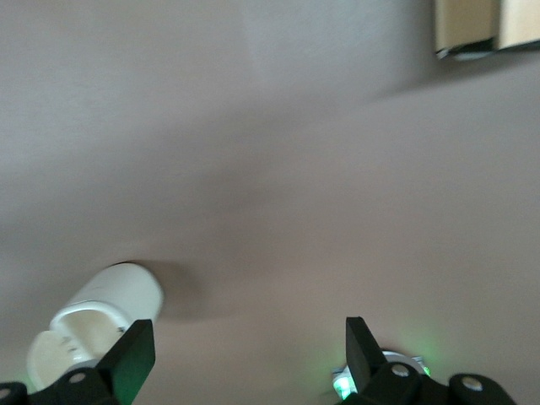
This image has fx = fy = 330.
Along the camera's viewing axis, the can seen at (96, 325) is 54.3cm out.
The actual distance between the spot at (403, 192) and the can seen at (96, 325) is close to 56.0cm.
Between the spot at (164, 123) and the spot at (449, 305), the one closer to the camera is the spot at (164, 123).
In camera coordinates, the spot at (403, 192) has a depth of 53.6cm.
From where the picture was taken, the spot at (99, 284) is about 54.5cm away.
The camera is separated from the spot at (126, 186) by 55.4cm.
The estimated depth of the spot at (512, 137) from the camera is 49.2cm.
